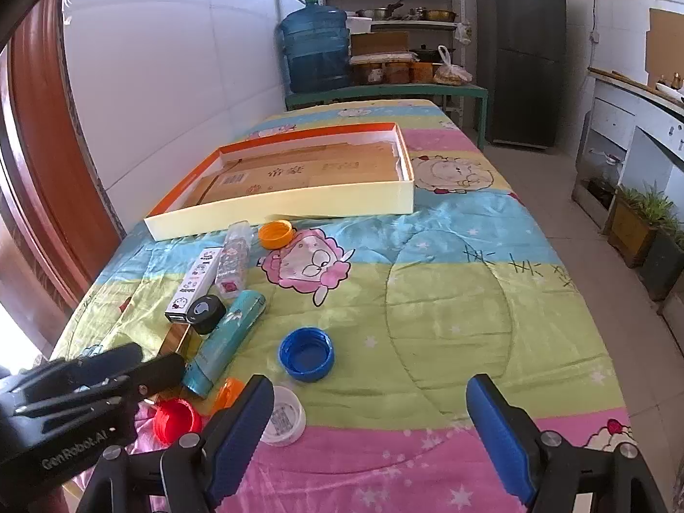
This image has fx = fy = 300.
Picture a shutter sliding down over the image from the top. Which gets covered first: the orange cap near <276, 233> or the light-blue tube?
the orange cap
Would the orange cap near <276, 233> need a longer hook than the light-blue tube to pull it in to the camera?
yes
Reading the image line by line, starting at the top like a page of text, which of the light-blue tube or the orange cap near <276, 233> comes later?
the light-blue tube
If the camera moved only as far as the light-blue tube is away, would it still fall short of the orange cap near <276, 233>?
yes
